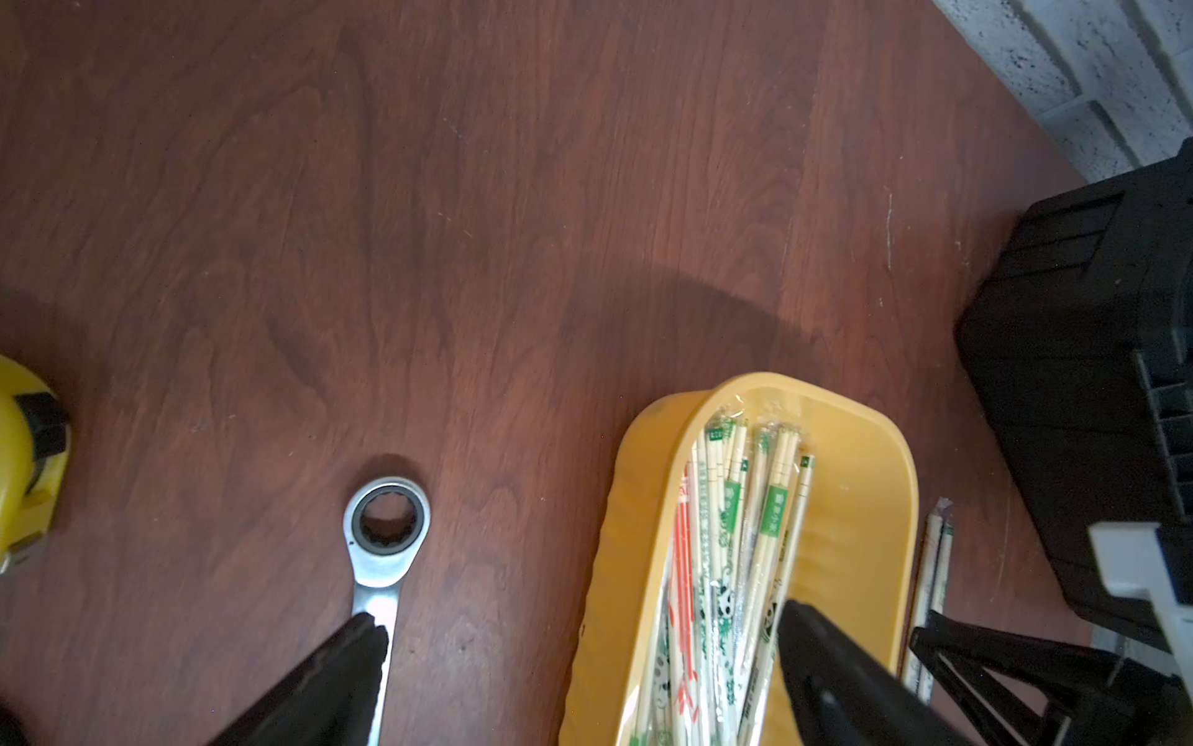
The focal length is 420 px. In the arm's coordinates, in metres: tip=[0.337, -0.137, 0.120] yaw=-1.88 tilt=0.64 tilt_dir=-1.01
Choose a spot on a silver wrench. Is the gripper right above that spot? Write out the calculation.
Silver wrench: pixel (379, 557)
Spot straight below the gripper: (490, 497)
Offset right in the image: about -0.046 m
Offset up in the image: about -0.015 m
Image right, in the arm's axes = (cos(yaw), sin(yaw)) = (cos(-1.88), sin(-1.88)) = (-0.304, -0.953)
Image up, in the arm's axes = (-sin(yaw), cos(yaw)) = (0.953, -0.304)
Move = offset right * image right + offset up * image up = -0.046 * (-0.304, -0.953) + (-0.015) * (0.953, -0.304) = (0.000, 0.048) m
Target = tip + move = (0.337, -0.137) + (0.000, 0.048) = (0.337, -0.089) m
Distance to move = sqrt(0.000^2 + 0.048^2) = 0.048 m
Lined up (within 0.02 m)? 0.048 >= 0.02, so no
